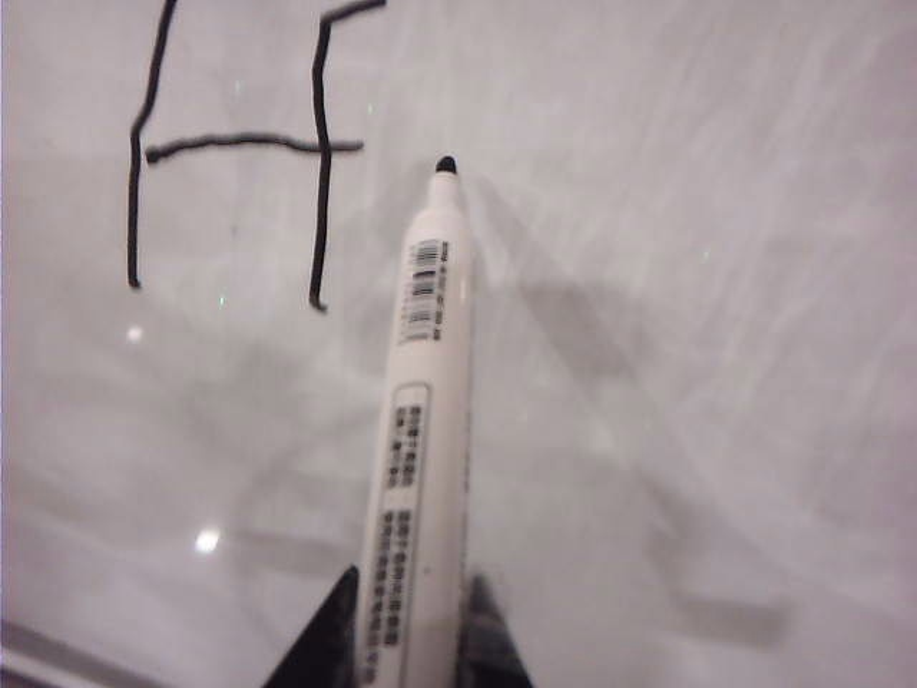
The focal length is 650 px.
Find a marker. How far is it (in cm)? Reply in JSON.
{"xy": [411, 572], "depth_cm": 8.7}
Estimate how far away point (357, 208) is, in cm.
16.7
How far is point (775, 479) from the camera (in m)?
0.17
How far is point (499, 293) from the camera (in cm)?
16.9
